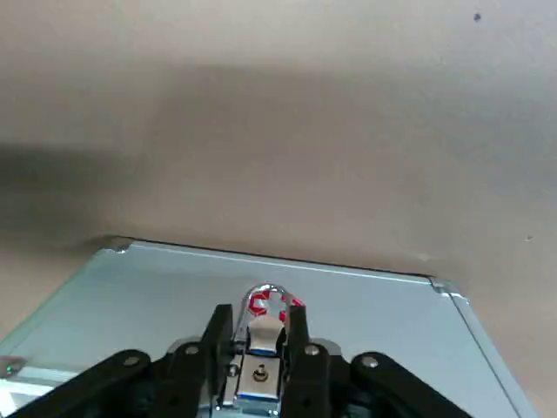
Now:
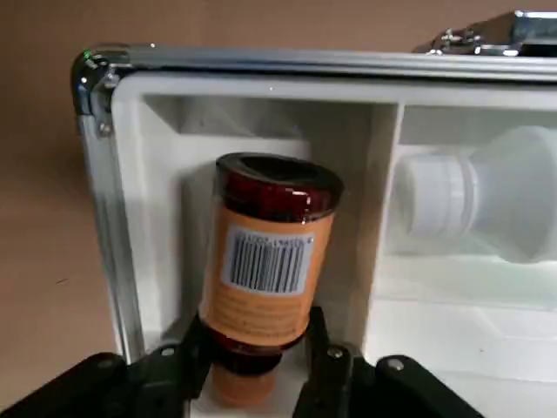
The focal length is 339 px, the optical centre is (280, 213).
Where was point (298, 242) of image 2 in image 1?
out of view
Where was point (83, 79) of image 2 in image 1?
moved
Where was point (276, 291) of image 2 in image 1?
out of view
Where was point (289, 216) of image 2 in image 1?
out of view
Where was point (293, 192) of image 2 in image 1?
out of view
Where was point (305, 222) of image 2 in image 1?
out of view
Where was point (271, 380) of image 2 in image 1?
out of view
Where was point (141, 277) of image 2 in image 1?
out of view
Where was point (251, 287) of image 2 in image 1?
out of view
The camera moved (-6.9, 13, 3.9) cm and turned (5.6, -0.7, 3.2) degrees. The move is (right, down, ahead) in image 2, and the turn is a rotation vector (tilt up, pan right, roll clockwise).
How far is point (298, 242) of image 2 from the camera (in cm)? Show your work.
In image 1: out of view, so can't triangulate
Estimated depth ~ 10.5 cm
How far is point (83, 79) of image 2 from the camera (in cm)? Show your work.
In image 1: it moved, so can't triangulate
Estimated depth ~ 9.4 cm
